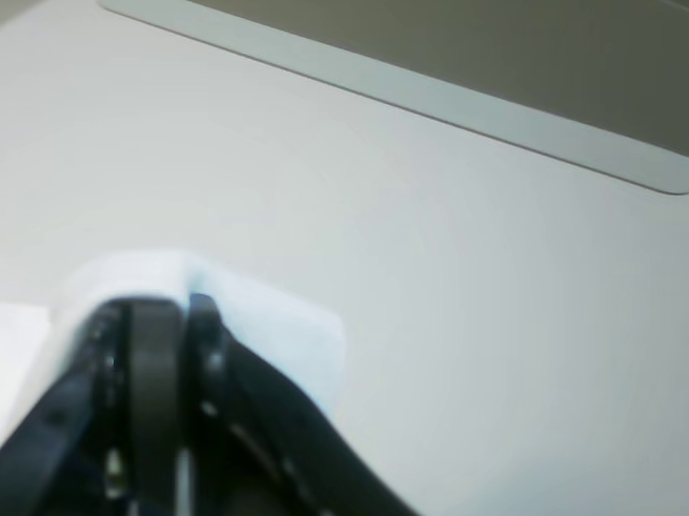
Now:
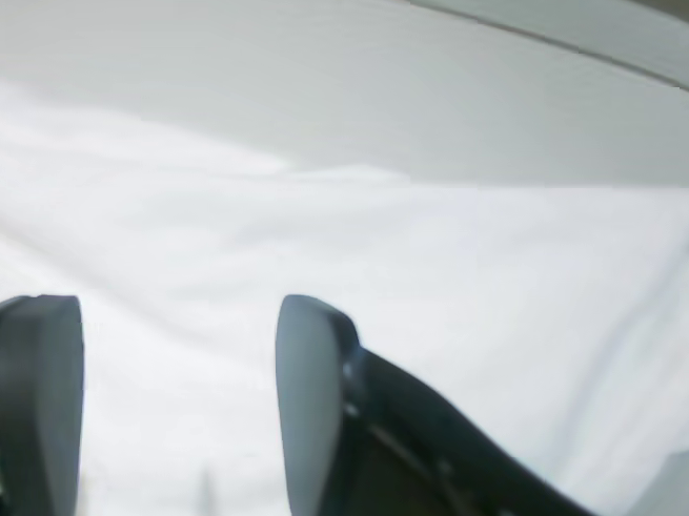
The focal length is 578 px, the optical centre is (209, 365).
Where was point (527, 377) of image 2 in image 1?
[436, 306]
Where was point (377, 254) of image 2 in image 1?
[331, 236]
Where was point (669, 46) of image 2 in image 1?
[507, 112]
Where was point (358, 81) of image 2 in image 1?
[305, 130]
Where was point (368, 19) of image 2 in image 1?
[308, 91]
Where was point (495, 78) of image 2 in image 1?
[398, 130]
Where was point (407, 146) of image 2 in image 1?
[344, 171]
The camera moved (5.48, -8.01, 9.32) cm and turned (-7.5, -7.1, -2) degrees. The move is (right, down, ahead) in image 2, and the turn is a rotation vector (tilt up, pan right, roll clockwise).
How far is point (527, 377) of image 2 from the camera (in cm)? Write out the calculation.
Match in image 1: (436, 306)
Lens distortion: small
Without the rotation = (436, 306) rotated by (7.5, 7.1, 2) degrees = (533, 232)
Disparity in y = 232 − 377 = -145 px
Pixels from centre = 232 − 365 = -133 px
Depth = (focal length × move down − pixels from centre × move ahead) / disparity = (578 × (-8.01) − (-133) × 9.32) / (-145) = (-4629.78 − (-1239.56)) / (-145) = -3390.22 / (-145) = 23.4 cm
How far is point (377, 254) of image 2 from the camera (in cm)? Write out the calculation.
Match in image 1: (331, 236)
Lens distortion: small
Without the rotation = (331, 236) rotated by (7.5, 7.1, 2) degrees = (421, 153)
Disparity in y = 153 − 254 = -101 px
Pixels from centre = 153 − 365 = -212 px
Depth = (focal length × move down − pixels from centre × move ahead) / disparity = (578 × (-8.01) − (-212) × 9.32) / (-101) = (-4629.78 − (-1975.84)) / (-101) = -2653.94 / (-101) = 26.3 cm
